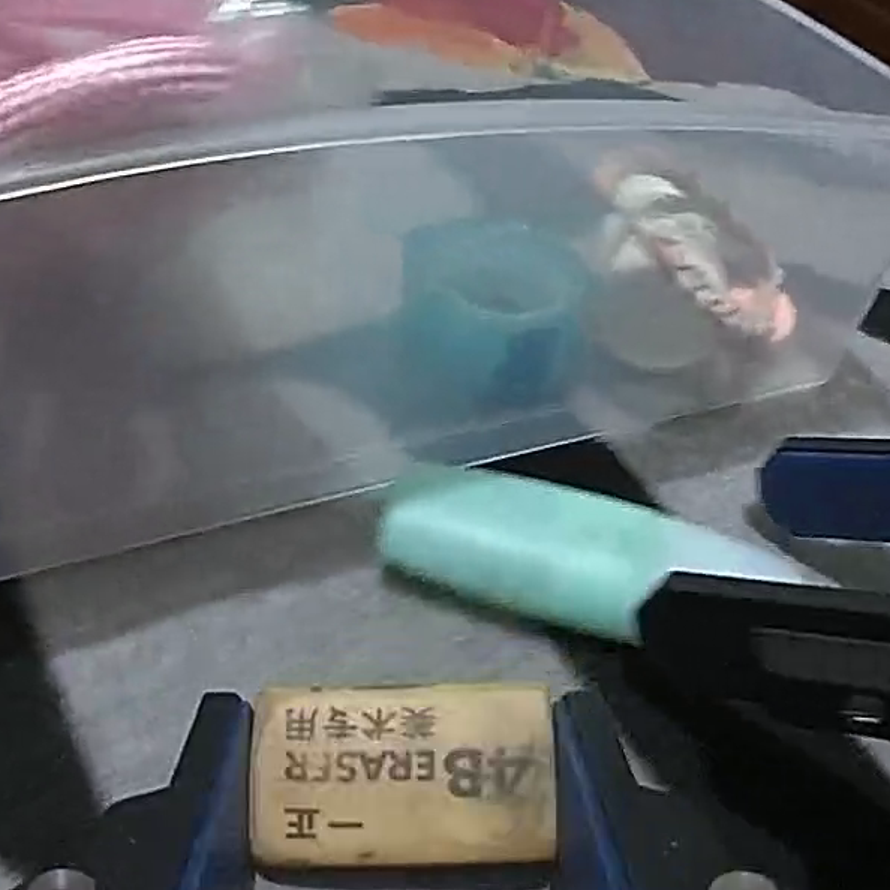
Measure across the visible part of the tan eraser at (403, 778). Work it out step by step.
Physical span ≈ 2.4 cm
Edges: (403, 686), (403, 866)
Span in the image = 866 - 686 = 180 px
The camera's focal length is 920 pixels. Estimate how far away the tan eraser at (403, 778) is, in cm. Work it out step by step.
Depth = focal length × physical span / span in the image = 920 × 2.4 / 180 = 12.3 cm
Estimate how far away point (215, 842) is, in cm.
9.0
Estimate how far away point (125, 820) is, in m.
0.090
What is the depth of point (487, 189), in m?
0.120
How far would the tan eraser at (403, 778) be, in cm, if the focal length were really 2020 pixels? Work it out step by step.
Depth = focal length × physical span / span in the image = 2020 × 2.4 / 180 = 26.9 cm
